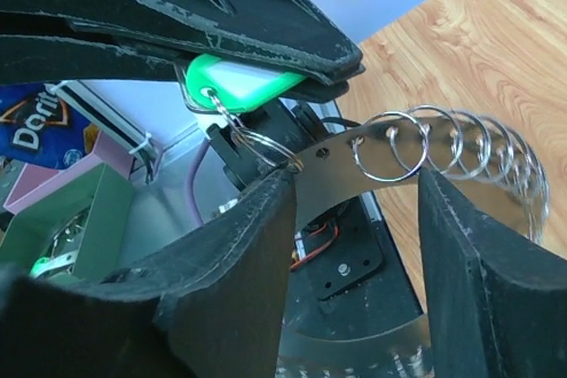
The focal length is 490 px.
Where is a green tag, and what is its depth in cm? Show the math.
Position in the image: (245, 85)
Edges: (186, 77), (277, 96)
Size in pixels = sqrt((277 - 186)^2 + (96 - 77)^2) = 93 px
True size ≈ 2.3 cm
Depth = focal length * true size / size in pixels = 490 * 2.3 / 93 = 12.1 cm
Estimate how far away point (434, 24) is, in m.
0.632
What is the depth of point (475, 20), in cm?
59.6
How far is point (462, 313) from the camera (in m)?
0.082
